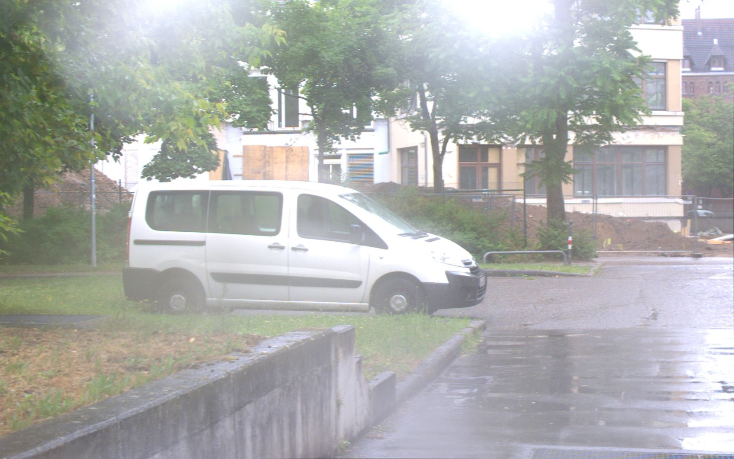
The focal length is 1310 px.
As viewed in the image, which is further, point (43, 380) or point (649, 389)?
point (649, 389)

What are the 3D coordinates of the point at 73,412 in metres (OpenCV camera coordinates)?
(-1.08, 0.70, 4.87)

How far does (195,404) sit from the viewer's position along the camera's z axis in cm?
543

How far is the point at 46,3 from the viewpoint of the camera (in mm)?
7806

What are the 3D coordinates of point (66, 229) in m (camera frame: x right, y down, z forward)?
(-7.30, 0.11, 32.07)

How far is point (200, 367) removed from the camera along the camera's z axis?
642 cm

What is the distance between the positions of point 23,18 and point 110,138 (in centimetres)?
298

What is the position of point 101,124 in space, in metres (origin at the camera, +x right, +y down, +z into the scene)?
(-2.16, -0.81, 10.74)

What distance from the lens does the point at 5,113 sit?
7.69m

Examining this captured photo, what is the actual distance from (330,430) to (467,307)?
9150 mm

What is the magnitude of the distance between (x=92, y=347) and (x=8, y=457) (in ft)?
10.2

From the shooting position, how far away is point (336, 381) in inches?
310

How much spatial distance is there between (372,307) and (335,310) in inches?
19.5

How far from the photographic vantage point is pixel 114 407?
17.3 ft

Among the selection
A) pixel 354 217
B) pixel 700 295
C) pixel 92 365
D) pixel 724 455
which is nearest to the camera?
pixel 92 365

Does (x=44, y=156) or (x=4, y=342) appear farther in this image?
(x=44, y=156)

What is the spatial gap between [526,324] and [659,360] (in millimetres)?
4047

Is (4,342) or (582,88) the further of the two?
(582,88)

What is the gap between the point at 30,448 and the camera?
437cm

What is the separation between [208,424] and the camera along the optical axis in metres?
5.59

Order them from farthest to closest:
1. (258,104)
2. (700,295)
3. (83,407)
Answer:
(258,104) → (700,295) → (83,407)

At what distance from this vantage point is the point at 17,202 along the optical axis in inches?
420

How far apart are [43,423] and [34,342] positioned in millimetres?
3137
